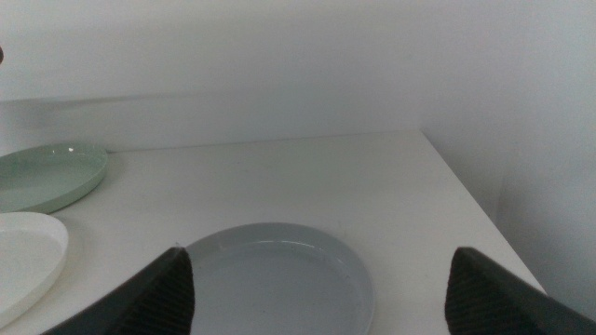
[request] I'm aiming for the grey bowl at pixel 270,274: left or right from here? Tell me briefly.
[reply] Left, I think.
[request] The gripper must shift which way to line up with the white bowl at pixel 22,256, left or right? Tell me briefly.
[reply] Hmm, left.
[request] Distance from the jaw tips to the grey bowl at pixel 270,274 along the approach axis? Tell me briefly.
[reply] Roughly 8.6 in ahead of the tips.
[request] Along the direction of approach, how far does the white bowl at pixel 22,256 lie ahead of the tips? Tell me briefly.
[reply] Still 10.2 in.
